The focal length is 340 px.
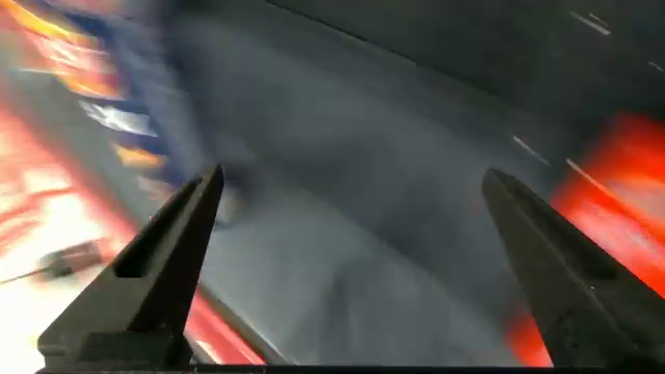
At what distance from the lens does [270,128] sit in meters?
0.399

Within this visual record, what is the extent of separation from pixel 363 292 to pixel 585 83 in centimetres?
24.6

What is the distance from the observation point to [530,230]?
0.307 ft

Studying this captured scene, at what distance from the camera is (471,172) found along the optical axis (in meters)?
0.360

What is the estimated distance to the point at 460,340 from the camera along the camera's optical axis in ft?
0.819

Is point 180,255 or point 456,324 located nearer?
point 180,255

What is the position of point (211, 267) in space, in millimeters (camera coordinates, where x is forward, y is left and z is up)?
(283, 101, -68)

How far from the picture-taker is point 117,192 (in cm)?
33.8

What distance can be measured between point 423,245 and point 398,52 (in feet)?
0.681

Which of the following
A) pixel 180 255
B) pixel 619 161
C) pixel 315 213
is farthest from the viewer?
pixel 315 213

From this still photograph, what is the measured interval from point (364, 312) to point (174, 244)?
0.204 m

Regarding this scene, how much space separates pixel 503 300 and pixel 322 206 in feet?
0.563

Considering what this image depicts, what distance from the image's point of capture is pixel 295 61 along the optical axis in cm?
47.7

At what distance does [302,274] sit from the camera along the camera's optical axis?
0.280m

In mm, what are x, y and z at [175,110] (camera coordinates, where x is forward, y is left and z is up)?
(217, 101, 49)

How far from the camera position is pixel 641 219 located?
0.771 feet

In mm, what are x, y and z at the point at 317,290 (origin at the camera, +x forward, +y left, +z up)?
(271, 12, -83)

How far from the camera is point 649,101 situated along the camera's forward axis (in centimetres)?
25.4

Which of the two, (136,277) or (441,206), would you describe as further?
(441,206)

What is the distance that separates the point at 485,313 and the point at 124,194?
1.133ft

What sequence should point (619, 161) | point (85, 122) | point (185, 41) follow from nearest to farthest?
point (619, 161), point (85, 122), point (185, 41)

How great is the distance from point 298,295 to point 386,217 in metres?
0.109
